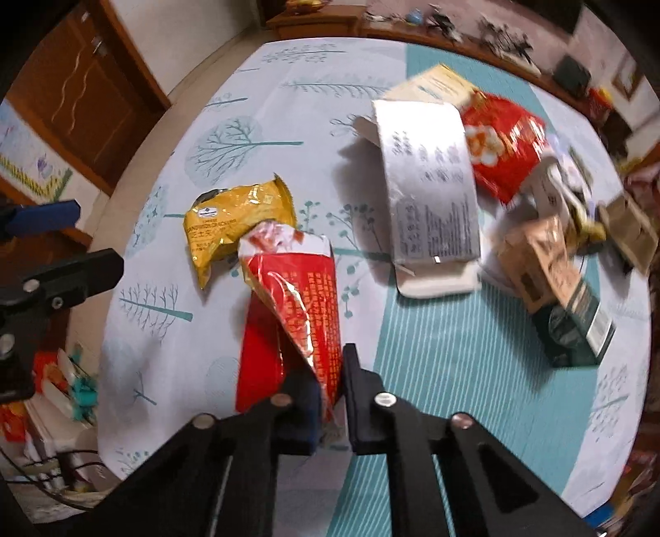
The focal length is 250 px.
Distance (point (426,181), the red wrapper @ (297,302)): 10.3 cm
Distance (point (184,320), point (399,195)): 16.9 cm
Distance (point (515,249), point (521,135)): 9.5 cm
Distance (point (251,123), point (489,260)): 25.0 cm
